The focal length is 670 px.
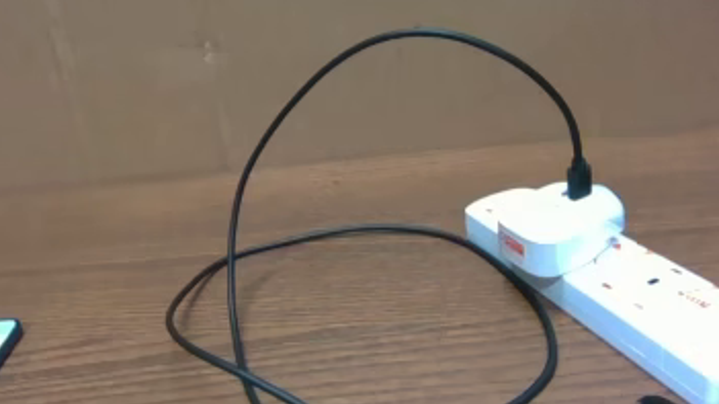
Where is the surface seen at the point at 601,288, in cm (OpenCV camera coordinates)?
(13.1, 4.7, 37.7)

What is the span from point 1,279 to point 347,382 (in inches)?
12.42

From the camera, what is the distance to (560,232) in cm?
38.1

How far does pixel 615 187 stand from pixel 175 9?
0.40 metres

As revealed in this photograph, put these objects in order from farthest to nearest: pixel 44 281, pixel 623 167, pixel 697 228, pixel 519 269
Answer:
1. pixel 623 167
2. pixel 44 281
3. pixel 697 228
4. pixel 519 269

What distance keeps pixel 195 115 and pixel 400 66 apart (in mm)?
199

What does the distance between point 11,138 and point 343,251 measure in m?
0.39

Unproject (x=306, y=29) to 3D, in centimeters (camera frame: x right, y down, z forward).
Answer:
(-4.8, -15.3, 58.5)

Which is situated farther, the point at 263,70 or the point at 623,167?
the point at 263,70

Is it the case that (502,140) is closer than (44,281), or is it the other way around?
(44,281)

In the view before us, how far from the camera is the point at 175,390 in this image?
37.8 cm

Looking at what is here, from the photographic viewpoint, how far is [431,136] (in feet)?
2.05

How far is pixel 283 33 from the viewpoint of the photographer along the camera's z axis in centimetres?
58.8

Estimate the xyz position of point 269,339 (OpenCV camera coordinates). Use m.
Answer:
(-0.056, 0.084, 0.409)

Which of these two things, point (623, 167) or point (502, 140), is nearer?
point (623, 167)

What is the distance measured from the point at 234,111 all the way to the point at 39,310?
254 mm

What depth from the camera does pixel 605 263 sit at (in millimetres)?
392

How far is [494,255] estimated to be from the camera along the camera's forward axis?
17.50 inches

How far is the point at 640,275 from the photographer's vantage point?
380 mm

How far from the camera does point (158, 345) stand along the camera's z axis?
0.42 meters

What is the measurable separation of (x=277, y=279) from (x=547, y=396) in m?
0.20

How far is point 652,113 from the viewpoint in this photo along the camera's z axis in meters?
0.60

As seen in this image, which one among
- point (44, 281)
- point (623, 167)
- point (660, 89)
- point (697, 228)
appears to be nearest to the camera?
point (697, 228)
